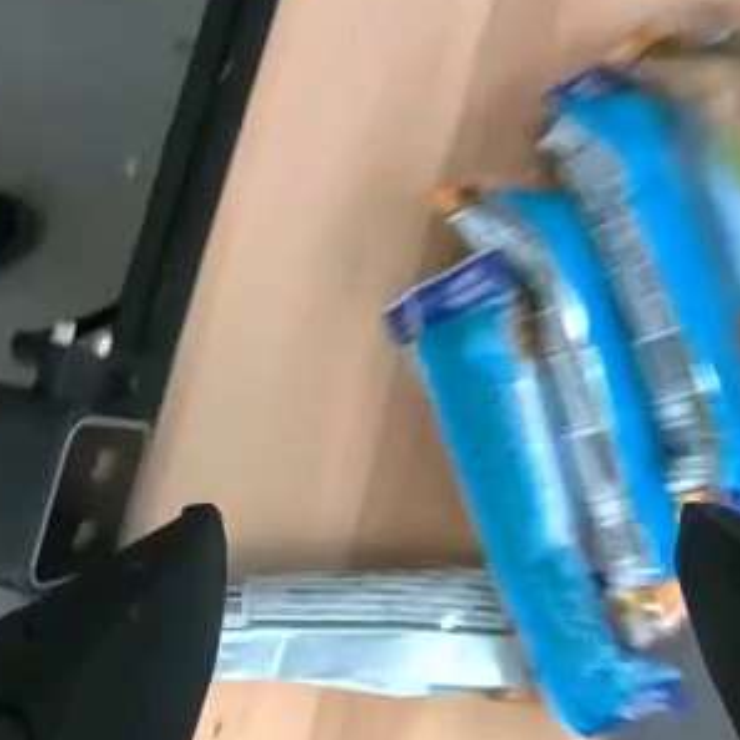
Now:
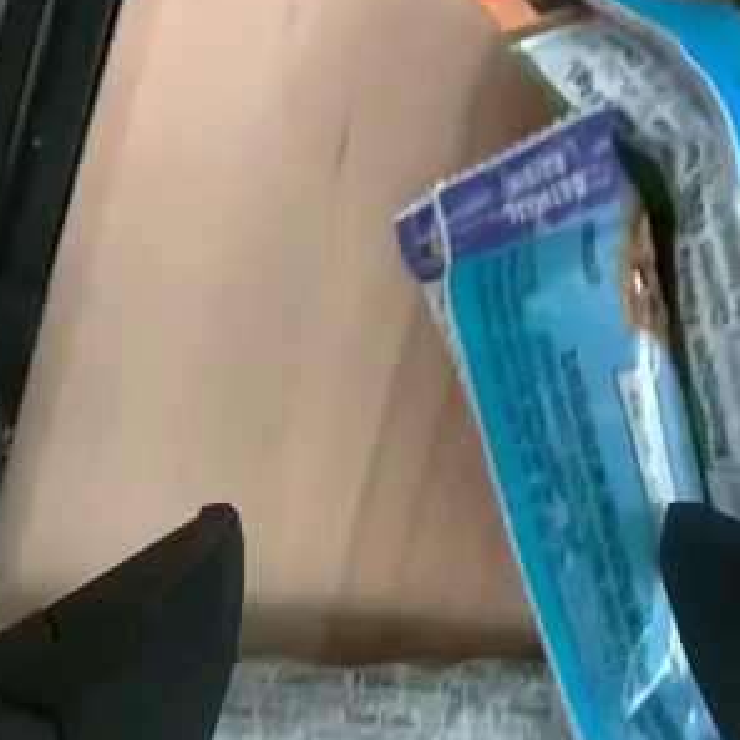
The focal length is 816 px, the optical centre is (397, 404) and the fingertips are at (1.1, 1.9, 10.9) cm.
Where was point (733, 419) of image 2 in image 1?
[570, 403]
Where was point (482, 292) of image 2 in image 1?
[438, 345]
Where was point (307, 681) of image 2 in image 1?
[344, 576]
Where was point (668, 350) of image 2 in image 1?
[536, 369]
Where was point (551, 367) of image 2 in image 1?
[477, 382]
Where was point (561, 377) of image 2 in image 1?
[482, 387]
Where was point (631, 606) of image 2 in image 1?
[528, 506]
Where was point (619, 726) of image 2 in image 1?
[526, 572]
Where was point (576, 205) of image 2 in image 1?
[486, 297]
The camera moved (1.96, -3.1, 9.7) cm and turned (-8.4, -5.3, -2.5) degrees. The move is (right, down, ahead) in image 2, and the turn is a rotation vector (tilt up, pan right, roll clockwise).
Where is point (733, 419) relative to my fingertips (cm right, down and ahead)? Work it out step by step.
In image 1: (570, 403)
Lens distortion: small
With the camera's turn undone = (570, 403) rotated by (8.4, 5.3, 2.5) degrees = (656, 290)
Parallax in y = 290 - 419 = -129 px
Pixels from centre = 290 - 404 = -114 px
Depth = (focal length · move down - pixels from centre · move ahead) / parallax = (816 · (-3.1) - (-114) · 9.7) / (-129) = (-2529.6 - (-1105.8)) / (-129) = -1423.8 / (-129) = 11.0 cm
Right of the camera = (x - centre x) · depth / focal length = (733 - 397) · 11.0 / 816 = 4.5 cm
Down from the camera = (y - centre y) · depth / focal length = (419 - 404) · 11.0 / 816 = 0.2 cm
From the fingertips = (right, down, depth) - fingertips = (4.5, 0.2, 11.0) - (1.1, 1.9, 10.9) = (3.4, -1.7, 0.1) cm
Between the fingers? maybe
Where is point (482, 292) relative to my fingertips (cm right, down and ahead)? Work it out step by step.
In image 1: (438, 345)
Lens distortion: small
With the camera's turn undone = (438, 345) rotated by (8.4, 5.3, 2.5) degrees = (521, 225)
Parallax in y = 225 - 292 = -67 px
Pixels from centre = 225 - 404 = -179 px
Depth = (focal length · move down - pixels from centre · move ahead) / parallax = (816 · (-3.1) - (-179) · 9.7) / (-67) = (-2529.6 - (-1736.3)) / (-67) = -793.3 / (-67) = 11.8 cm
Right of the camera = (x - centre x) · depth / focal length = (482 - 397) · 11.8 / 816 = 1.2 cm
Down from the camera = (y - centre y) · depth / focal length = (292 - 404) · 11.8 / 816 = -1.6 cm
From the fingertips = (right, down, depth) - fingertips = (1.2, -1.6, 11.8) - (1.1, 1.9, 10.9) = (0.1, -3.5, 0.9) cm
Between the fingers? no
